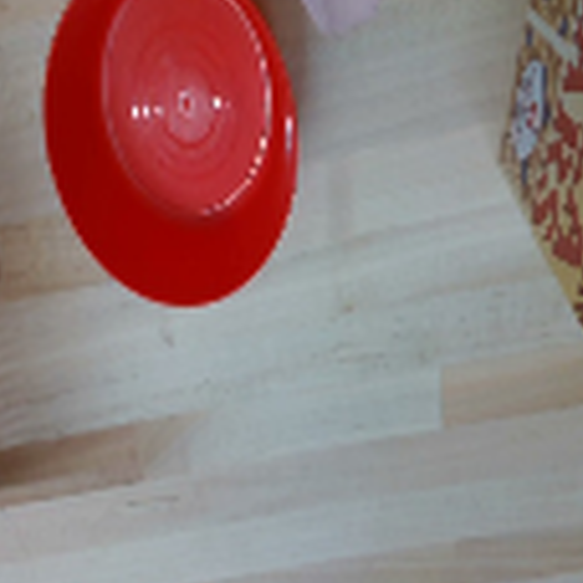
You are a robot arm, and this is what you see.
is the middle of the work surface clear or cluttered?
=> clear, just bare wood
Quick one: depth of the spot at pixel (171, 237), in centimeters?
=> 32.5
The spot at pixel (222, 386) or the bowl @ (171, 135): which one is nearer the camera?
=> bowl @ (171, 135)
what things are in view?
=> A round red plastic dish, part of a red and tan patterned item, and a bit of something pale pink, all on a wooden surface.
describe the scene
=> The camera looks down at a light wooden surface made of joined strips, most of it clear. Colourful items sit along the upper part of the frame, some of them cut off by its edges. The picture is a bit blurry.
